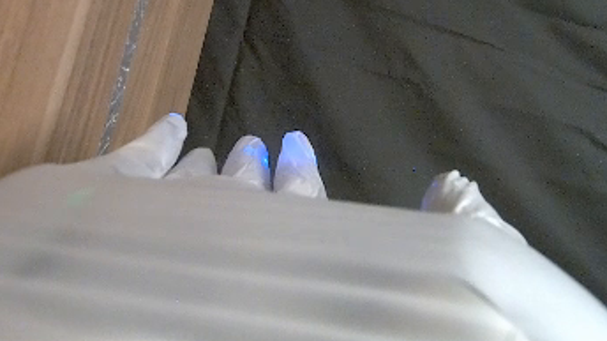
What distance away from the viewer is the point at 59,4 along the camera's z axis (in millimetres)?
172

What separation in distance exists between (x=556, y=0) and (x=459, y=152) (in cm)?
29.4

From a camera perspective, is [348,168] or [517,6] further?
[517,6]

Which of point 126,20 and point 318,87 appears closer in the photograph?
point 126,20

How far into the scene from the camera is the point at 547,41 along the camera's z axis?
640 mm

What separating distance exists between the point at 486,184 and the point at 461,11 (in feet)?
0.813

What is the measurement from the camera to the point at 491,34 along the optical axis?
622mm

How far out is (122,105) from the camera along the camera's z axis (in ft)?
0.937

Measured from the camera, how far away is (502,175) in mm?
611

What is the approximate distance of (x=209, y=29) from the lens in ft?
1.761

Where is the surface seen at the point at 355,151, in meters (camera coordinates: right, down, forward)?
(0.072, -0.028, 0.572)

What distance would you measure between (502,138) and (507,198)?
8.2 centimetres

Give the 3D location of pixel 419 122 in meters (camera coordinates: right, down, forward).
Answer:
(0.167, -0.068, 0.591)

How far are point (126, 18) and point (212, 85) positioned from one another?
28.4cm

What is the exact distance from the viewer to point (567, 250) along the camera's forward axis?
0.623 metres

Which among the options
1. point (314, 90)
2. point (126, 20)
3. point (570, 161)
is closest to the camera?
point (126, 20)

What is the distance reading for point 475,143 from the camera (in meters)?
0.606

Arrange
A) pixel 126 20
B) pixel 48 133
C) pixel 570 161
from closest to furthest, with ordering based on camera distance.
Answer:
pixel 48 133, pixel 126 20, pixel 570 161

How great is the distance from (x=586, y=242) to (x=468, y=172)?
202 millimetres

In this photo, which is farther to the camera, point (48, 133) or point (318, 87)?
point (318, 87)

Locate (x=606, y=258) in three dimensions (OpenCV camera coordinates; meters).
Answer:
(0.442, 0.116, 0.634)

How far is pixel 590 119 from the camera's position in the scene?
0.644 meters

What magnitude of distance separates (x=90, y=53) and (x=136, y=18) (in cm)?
7.0
